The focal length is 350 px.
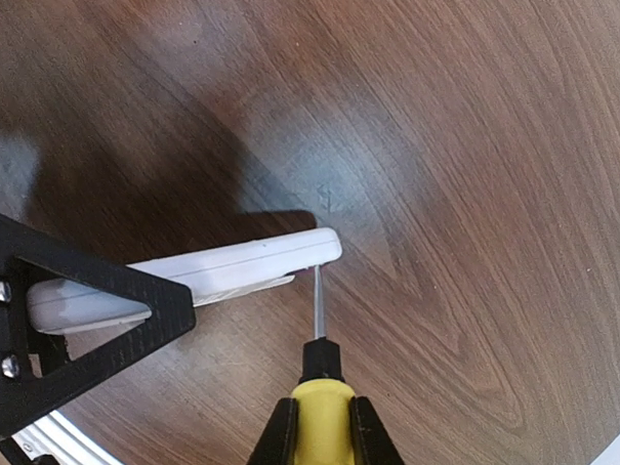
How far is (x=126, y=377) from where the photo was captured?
0.654 ft

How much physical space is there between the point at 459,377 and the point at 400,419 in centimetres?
5.5

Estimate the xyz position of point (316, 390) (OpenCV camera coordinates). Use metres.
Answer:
(0.002, 0.043, 0.089)

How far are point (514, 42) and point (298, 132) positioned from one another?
0.529ft

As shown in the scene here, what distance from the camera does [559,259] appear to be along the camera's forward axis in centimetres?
22.0

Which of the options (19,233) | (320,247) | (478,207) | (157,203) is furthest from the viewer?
(478,207)

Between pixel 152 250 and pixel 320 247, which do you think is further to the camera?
pixel 152 250

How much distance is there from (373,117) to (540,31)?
0.498ft

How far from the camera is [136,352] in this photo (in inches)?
3.58

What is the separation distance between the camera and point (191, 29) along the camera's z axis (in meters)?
0.161

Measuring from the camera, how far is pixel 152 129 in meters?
0.171

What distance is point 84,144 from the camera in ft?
0.547

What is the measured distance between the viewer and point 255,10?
16.3 cm

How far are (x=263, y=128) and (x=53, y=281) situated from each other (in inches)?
5.00

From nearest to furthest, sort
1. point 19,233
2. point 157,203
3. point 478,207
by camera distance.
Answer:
point 19,233
point 157,203
point 478,207

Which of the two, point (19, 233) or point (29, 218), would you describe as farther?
point (29, 218)

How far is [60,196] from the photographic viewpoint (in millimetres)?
171

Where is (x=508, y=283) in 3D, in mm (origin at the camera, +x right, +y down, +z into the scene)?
(140, 36, 217)

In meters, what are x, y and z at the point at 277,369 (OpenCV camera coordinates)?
(-0.021, 0.087, 0.209)

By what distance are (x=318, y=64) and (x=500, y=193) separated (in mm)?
139

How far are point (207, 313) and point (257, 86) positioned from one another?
0.432 feet

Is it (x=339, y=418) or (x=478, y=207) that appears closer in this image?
(x=339, y=418)

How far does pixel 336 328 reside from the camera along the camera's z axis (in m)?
0.207
